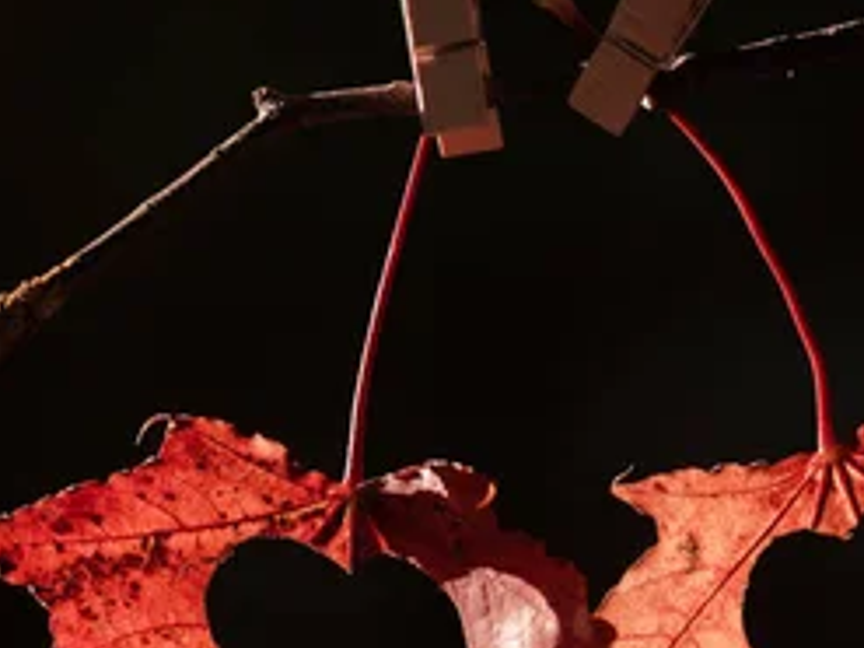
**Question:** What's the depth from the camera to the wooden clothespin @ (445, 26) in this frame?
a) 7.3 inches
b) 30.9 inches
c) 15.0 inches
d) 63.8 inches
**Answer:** c

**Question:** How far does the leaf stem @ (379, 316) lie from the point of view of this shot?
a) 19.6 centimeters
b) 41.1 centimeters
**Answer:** b

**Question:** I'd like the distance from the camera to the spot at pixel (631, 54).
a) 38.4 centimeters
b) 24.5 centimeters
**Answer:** a

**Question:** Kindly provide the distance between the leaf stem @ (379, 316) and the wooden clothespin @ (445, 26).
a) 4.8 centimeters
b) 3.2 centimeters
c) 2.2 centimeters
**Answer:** a

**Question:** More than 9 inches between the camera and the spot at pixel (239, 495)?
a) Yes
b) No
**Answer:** a

